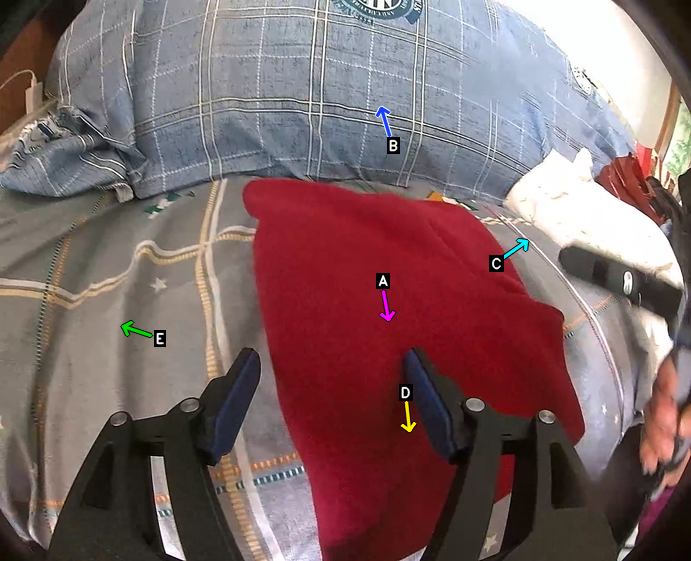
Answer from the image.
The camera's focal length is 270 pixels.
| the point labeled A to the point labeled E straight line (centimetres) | 18.0 |
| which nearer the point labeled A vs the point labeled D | point labeled D |
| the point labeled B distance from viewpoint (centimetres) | 30.8 |
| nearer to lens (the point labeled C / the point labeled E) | point labeled E |
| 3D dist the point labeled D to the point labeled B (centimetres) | 37.1 |
